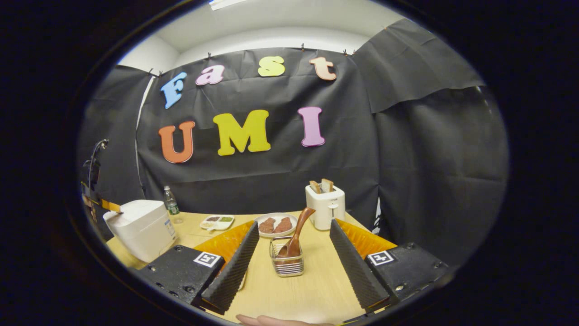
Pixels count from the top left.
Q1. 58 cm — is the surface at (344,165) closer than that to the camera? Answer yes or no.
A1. no

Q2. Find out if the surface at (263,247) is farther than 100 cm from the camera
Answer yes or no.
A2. no

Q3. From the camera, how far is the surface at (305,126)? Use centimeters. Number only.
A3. 91.1

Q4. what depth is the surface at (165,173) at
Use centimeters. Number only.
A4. 74.0

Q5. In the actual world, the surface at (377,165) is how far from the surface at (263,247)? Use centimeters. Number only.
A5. 92.0

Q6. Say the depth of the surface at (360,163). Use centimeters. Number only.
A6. 92.5

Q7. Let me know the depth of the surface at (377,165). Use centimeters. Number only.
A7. 91.4

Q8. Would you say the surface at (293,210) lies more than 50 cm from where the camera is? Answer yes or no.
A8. yes

